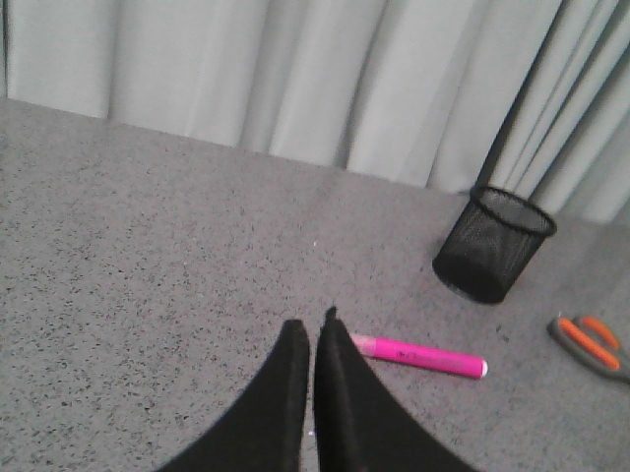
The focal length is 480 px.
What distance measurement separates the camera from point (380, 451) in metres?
0.06

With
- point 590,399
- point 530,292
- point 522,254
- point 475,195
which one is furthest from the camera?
point 530,292

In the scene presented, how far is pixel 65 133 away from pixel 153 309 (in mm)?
273

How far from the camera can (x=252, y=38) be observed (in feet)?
1.83

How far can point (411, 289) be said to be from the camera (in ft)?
1.57

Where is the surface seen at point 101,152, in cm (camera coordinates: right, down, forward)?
(-22.3, -6.6, 51.1)

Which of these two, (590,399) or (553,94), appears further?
(553,94)

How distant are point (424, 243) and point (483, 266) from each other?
0.323 ft

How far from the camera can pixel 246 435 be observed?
68mm

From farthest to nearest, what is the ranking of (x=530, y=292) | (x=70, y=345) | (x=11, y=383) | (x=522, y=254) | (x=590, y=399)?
(x=530, y=292) → (x=522, y=254) → (x=590, y=399) → (x=70, y=345) → (x=11, y=383)

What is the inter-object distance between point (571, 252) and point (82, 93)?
65.8 centimetres

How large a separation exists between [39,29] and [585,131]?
0.74 m

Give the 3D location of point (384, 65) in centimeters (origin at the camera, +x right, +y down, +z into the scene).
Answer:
(8.8, -19.3, 62.3)

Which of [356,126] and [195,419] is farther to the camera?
[356,126]

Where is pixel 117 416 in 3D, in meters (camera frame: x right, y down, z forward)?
(-0.112, 0.114, 0.278)

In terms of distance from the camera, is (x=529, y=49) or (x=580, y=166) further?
(x=580, y=166)

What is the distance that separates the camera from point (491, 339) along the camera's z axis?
17.66 inches

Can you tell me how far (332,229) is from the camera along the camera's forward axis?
1.743ft

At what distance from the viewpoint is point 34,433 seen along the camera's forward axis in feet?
0.84

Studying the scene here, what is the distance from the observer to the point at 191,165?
54.9 cm

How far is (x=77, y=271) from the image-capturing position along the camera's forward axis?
0.36 m

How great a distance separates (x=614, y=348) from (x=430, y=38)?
0.40 meters

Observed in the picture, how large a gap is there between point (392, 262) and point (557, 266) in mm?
256
